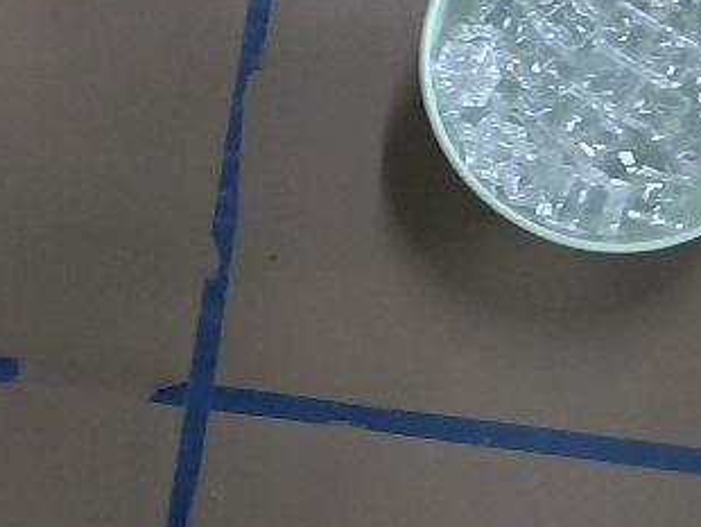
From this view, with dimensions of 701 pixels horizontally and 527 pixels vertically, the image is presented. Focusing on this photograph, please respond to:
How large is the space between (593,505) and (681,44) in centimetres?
17.9

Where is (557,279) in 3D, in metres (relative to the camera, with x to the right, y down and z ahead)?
(0.082, 0.006, 0.421)

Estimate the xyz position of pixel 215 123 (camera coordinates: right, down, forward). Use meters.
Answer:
(-0.055, -0.057, 0.422)

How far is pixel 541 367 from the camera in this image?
419 mm

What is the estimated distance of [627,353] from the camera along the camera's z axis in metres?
0.42

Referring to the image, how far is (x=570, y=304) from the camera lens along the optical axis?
1.380 ft

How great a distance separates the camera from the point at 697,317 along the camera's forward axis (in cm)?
42.1

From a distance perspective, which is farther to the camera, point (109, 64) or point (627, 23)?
point (109, 64)

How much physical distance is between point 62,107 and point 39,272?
0.07 meters

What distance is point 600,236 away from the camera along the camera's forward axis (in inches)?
14.83

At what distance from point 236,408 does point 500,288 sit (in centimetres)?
11.5

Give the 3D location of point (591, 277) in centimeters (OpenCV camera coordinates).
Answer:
(9.5, 0.5, 42.1)

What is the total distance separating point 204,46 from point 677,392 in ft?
0.77

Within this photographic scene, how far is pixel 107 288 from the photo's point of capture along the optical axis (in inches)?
16.49

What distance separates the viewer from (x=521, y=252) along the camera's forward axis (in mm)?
421

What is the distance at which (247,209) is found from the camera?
42.1cm

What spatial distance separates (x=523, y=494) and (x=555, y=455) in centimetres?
1.9

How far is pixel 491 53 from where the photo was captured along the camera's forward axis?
38.5 centimetres

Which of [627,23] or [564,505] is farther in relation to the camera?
[564,505]

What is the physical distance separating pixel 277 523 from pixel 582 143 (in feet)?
0.61

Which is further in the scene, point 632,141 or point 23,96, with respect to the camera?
point 23,96
